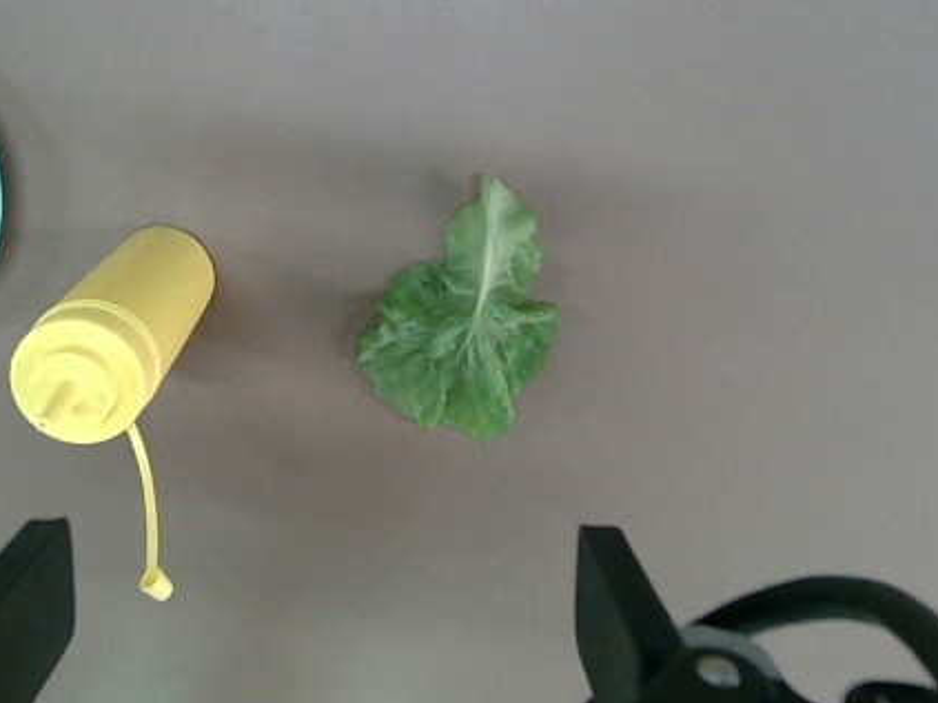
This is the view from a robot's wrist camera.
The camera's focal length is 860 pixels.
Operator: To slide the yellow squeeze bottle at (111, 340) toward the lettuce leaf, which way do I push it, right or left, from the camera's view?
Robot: right
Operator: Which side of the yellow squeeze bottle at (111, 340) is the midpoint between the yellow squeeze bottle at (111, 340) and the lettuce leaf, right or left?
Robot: right
